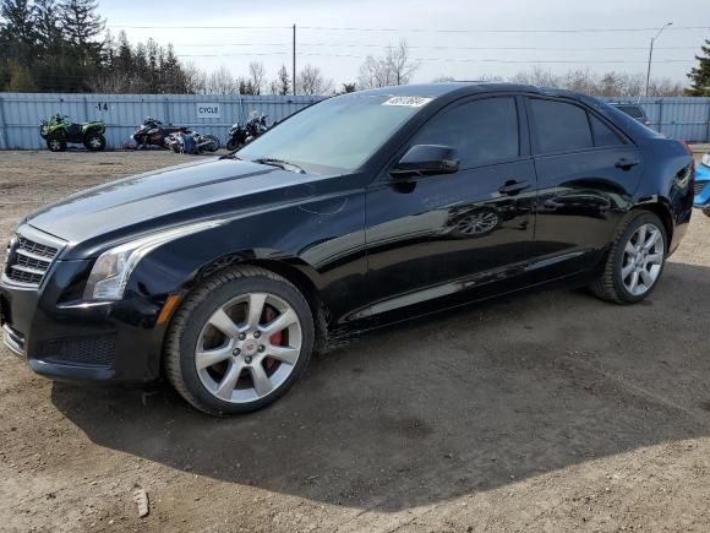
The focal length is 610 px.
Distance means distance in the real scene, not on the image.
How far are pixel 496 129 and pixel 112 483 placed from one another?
2942 millimetres

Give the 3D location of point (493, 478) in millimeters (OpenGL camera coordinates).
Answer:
(582, -887, -2585)

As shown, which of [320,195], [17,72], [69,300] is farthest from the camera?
[17,72]

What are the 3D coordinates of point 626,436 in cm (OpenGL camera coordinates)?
(128, -80, -291)

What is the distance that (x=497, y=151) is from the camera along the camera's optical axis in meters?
3.87

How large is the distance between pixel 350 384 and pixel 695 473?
1.69 meters

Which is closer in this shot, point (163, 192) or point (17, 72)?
point (163, 192)

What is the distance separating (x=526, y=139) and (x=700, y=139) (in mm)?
31117

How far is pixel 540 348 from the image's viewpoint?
3.95 metres

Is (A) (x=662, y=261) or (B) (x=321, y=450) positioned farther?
(A) (x=662, y=261)

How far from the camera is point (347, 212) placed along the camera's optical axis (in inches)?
126

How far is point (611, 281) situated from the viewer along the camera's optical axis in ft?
15.2

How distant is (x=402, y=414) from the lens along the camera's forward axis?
3.10 meters

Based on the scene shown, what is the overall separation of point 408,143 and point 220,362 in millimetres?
1582

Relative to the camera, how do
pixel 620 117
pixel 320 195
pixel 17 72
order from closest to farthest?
pixel 320 195 < pixel 620 117 < pixel 17 72

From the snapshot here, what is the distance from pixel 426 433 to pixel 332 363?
3.00ft

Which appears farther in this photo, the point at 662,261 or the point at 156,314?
the point at 662,261

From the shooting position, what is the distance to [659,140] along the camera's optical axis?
4.83 meters

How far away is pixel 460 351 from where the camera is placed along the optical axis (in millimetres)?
3888

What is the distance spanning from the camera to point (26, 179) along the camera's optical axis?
13072 mm

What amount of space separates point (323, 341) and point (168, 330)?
87 centimetres

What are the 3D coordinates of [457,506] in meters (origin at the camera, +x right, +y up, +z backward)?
(0.40, -0.93, -2.40)

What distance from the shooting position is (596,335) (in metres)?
4.20
